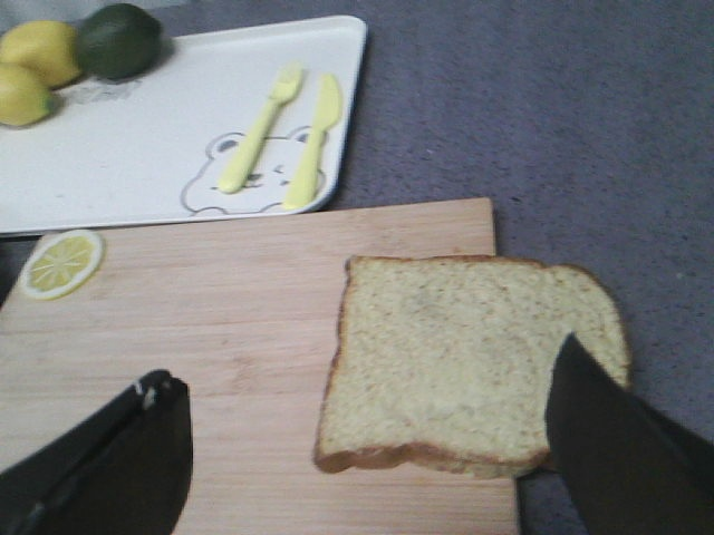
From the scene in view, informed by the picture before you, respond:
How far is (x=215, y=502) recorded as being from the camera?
267mm

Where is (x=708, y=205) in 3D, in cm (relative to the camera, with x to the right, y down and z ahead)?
(21.4, -3.0, 33.4)

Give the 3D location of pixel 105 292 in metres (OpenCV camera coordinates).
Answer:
(-0.164, 0.025, 0.366)

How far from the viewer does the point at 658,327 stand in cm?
29.4

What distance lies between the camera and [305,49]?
53.4cm

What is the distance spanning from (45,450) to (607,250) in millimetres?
317

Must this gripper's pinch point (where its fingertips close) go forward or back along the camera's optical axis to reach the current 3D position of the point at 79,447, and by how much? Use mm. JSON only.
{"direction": "back", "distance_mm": 33}

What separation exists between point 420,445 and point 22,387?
24.3 centimetres

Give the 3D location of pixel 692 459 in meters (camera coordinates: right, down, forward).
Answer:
(0.046, 0.028, 0.075)

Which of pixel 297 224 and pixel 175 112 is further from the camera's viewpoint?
pixel 175 112

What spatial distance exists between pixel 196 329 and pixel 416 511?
16.5 cm

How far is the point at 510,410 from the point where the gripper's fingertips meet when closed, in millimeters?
154

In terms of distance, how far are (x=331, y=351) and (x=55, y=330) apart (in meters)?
0.18

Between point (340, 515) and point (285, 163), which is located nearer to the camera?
point (340, 515)

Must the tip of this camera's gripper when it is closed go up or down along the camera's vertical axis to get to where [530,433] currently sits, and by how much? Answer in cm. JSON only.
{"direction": "down", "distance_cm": 4.6}

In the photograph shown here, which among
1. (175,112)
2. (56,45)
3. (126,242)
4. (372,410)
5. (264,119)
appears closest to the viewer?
(372,410)

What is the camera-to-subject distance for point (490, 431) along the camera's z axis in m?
0.24

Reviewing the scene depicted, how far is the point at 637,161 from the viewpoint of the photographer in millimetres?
366

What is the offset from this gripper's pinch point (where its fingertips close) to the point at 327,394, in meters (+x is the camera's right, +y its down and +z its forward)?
(-0.016, 0.037, 0.157)

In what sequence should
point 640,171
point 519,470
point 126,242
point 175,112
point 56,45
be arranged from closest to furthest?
point 519,470 < point 640,171 < point 126,242 < point 175,112 < point 56,45

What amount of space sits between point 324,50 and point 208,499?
40.7 centimetres

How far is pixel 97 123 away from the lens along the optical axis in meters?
0.53

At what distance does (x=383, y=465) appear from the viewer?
0.26 m

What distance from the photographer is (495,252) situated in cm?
32.6

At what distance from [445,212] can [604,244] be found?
0.10 m

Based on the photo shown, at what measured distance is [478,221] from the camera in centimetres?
34.1
